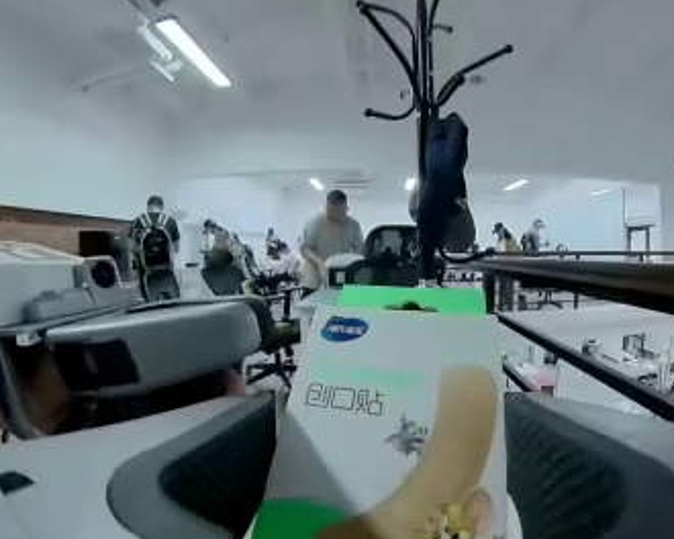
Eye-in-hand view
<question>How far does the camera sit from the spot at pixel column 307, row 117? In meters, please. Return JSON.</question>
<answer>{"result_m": 4.47}</answer>
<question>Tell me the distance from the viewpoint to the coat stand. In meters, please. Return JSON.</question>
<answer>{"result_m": 0.63}</answer>
